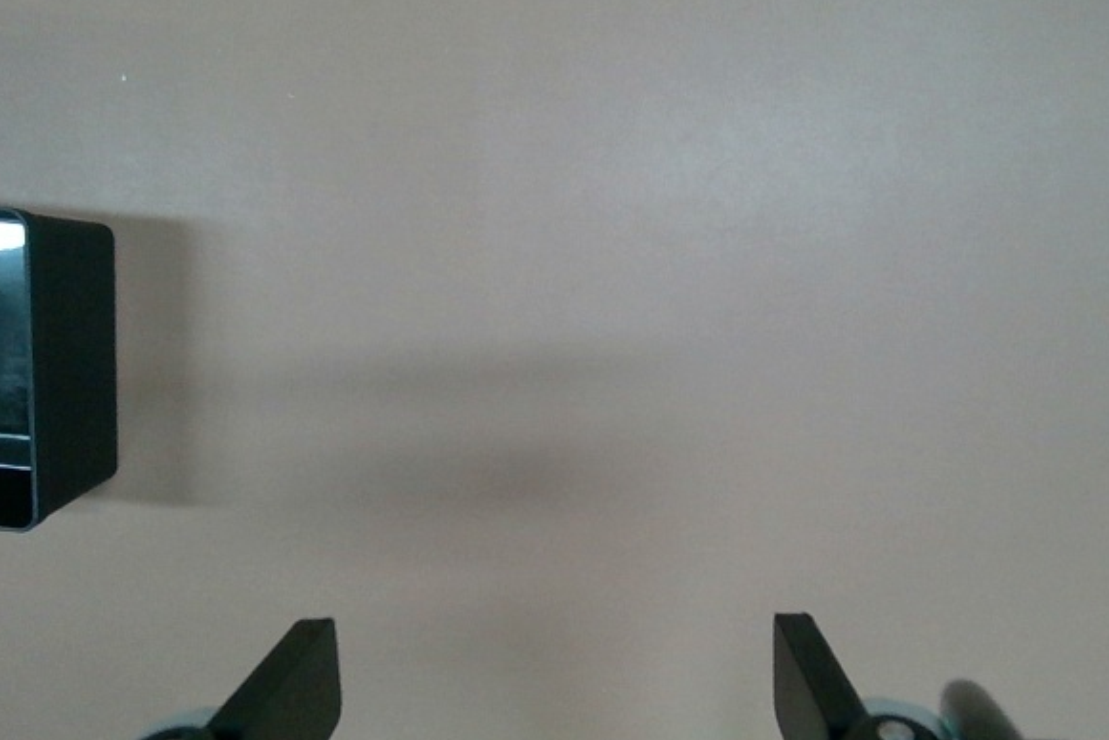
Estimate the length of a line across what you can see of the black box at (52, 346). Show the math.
Actual size ≈ 22.5 cm
Opposite edges: (52, 218), (52, 511)
Apparent size = 511 − 218 = 293 px
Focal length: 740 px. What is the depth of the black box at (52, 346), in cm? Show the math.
Depth = focal length × actual size / apparent size = 740 × 22.5 / 293 = 56.8 cm
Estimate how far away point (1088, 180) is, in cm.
58.1
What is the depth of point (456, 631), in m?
0.668
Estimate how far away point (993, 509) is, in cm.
62.6
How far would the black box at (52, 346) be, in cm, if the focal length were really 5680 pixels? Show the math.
Depth = focal length × actual size / apparent size = 5680 × 22.5 / 293 = 436.2 cm
